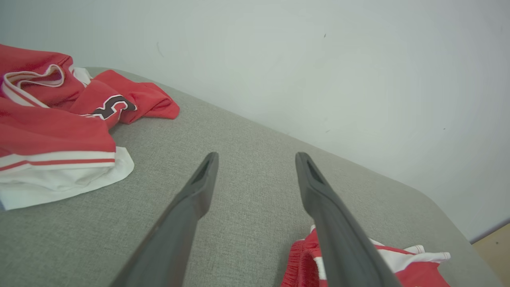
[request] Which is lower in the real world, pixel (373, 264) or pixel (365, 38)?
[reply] Pixel (373, 264) is lower.
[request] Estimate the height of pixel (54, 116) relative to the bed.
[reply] Its height is 0.044 meters.
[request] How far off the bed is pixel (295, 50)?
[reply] Its height is 0.130 meters.
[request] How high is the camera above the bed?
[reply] The camera is at 0.206 meters.
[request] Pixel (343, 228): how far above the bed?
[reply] Its height is 0.161 meters.
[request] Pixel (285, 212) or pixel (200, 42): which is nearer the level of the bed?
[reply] It's pixel (285, 212).
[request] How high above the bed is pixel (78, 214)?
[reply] It's 0.000 meters up.
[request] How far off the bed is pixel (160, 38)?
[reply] Its height is 0.016 meters.
